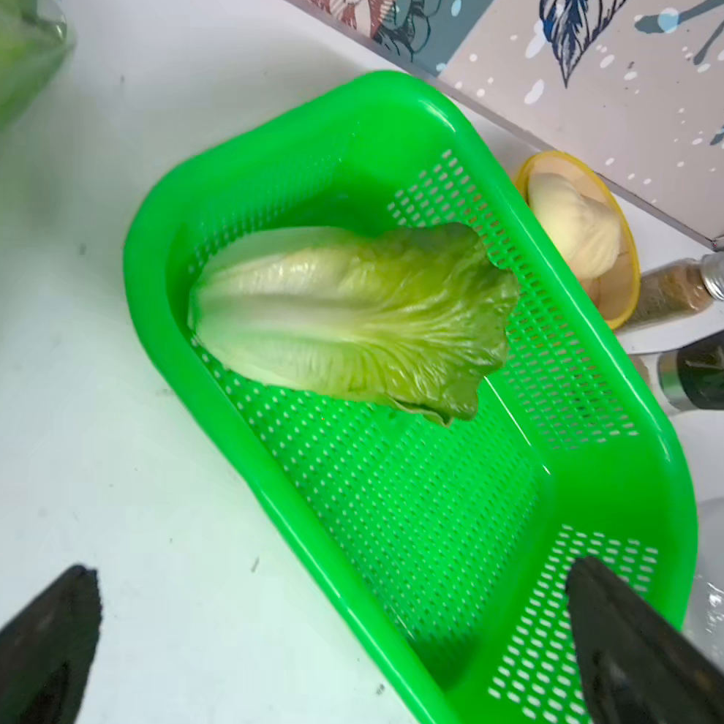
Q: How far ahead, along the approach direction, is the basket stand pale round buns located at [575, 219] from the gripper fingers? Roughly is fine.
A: 321 millimeters
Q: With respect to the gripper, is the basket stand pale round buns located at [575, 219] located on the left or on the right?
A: right
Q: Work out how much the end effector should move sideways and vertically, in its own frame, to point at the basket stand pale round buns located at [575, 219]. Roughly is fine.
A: right by 200 millimeters, down by 35 millimeters
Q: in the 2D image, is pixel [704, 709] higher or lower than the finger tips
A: lower
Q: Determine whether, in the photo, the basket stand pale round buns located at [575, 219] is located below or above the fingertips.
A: above
